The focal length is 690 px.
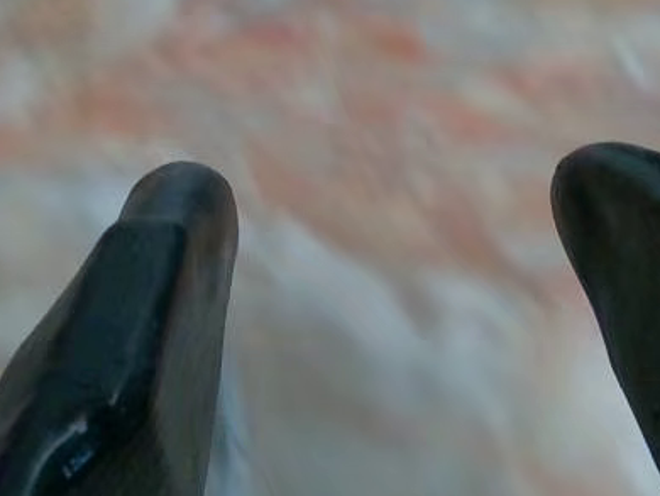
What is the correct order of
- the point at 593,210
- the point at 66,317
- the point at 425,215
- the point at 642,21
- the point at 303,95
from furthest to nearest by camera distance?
the point at 642,21 > the point at 303,95 > the point at 425,215 > the point at 593,210 > the point at 66,317

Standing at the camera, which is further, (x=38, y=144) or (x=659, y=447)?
(x=38, y=144)

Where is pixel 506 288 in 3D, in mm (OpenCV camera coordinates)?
(47, 11, 185)

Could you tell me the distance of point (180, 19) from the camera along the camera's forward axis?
0.952 ft

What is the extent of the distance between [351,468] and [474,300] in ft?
0.192

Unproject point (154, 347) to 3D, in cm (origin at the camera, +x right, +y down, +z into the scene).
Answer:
(-1.5, 0.9, 6.0)

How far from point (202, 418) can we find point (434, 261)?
0.411 feet

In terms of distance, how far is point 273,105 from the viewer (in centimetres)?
24.4

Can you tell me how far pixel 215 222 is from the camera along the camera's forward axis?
0.086 meters

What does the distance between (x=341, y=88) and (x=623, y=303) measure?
18.4 centimetres

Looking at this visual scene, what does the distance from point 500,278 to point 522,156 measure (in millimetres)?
59

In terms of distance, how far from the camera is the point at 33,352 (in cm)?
6.2

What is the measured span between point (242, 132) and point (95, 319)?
0.575ft

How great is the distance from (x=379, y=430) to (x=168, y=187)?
0.088 m

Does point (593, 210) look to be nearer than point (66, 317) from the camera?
No

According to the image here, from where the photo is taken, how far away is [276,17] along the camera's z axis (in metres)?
0.294

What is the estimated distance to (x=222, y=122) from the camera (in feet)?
0.771

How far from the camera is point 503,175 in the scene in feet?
0.726

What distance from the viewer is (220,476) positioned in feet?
0.469

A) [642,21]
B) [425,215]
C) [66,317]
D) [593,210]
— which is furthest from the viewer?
[642,21]

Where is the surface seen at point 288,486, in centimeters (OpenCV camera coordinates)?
(-0.9, 4.9, 14.3)

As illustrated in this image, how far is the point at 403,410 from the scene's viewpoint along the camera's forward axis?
157 millimetres

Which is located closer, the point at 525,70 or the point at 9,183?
the point at 9,183
